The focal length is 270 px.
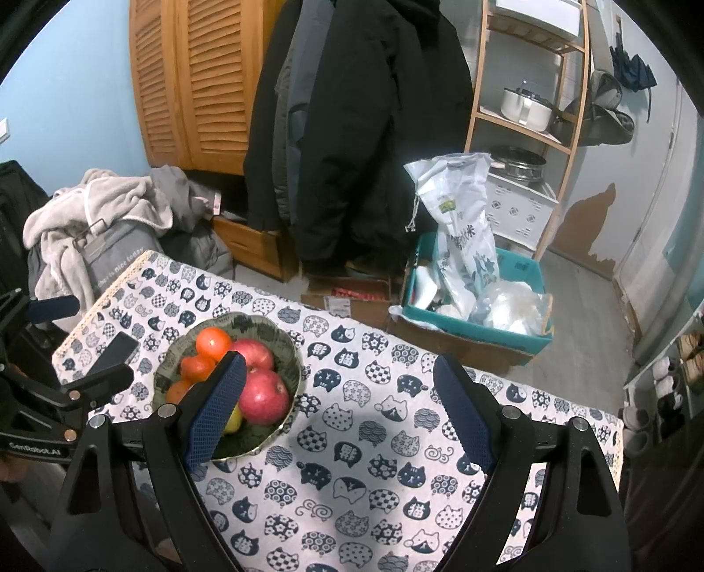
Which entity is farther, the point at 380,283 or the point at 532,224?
the point at 380,283

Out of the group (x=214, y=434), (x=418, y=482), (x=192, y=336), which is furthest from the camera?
(x=192, y=336)

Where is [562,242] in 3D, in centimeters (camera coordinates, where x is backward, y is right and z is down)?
(-121.5, 133.5, -25.3)

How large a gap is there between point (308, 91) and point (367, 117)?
133 millimetres

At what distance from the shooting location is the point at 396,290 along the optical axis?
32.28 inches

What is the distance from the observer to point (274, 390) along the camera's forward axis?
12.31 inches

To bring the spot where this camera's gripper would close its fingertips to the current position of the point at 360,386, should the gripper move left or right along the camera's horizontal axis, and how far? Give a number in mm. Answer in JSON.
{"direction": "right", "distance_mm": 27}

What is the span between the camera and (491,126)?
27.71 inches

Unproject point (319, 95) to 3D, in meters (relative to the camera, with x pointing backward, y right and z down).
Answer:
(-0.433, -0.040, -0.366)

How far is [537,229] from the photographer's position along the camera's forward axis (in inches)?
22.77

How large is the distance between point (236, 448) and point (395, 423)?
0.740 ft

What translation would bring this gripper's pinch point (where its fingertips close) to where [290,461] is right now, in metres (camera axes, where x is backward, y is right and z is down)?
(-0.153, -0.063, 0.183)

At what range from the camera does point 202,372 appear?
1.080ft

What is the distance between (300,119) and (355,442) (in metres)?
0.58

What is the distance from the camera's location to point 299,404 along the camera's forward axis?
35.1 centimetres

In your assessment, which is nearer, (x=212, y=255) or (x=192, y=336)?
(x=192, y=336)

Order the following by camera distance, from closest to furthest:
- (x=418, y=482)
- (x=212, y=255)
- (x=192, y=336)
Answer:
(x=418, y=482) → (x=192, y=336) → (x=212, y=255)

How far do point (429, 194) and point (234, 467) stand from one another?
0.55m

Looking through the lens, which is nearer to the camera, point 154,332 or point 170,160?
point 154,332

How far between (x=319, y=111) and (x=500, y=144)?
2.189 feet

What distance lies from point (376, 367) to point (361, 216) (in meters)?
0.39

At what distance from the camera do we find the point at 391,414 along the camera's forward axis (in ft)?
1.15

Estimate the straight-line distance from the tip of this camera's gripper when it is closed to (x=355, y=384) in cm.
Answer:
26.1

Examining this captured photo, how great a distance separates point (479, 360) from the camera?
0.54 metres

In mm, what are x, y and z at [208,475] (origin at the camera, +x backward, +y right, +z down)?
(-271, -180, 261)

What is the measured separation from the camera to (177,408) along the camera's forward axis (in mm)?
70

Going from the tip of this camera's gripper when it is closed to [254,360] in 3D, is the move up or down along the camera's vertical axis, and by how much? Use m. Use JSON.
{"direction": "down", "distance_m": 0.067}
